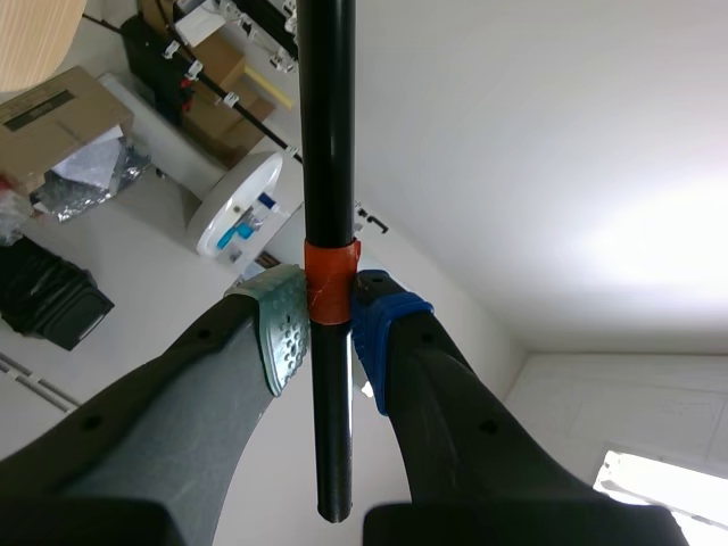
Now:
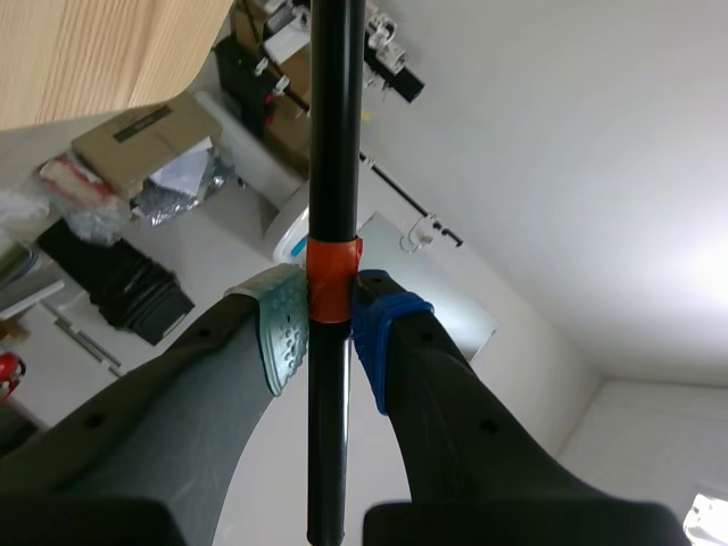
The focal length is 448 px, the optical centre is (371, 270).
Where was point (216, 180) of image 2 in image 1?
[131, 171]
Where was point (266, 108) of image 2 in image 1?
[183, 94]
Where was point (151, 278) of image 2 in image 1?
[62, 278]
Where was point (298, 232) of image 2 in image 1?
[222, 223]
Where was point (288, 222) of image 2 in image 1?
[211, 213]
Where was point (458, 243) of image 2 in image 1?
[384, 230]
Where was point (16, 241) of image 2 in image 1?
out of view
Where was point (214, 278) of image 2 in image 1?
[134, 275]
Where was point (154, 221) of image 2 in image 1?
[60, 216]
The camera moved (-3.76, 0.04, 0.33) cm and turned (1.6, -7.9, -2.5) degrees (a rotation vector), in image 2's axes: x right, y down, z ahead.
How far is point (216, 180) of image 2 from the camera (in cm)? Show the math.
Match in image 1: (131, 171)
Lens distortion: small
Without the rotation = (131, 171) rotated by (-1.6, 7.9, 2.5) degrees = (210, 181)
Shift in x = 210 - 216 = -6 px, too small to triangulate
Depth by eye: about 193.9 cm
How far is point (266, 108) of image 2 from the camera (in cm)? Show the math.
Match in image 1: (183, 94)
Lens distortion: small
Without the rotation = (183, 94) rotated by (-1.6, 7.9, 2.5) degrees = (261, 110)
Shift in x = 261 - 266 = -5 px, too small to triangulate
Depth by eye: about 204.0 cm
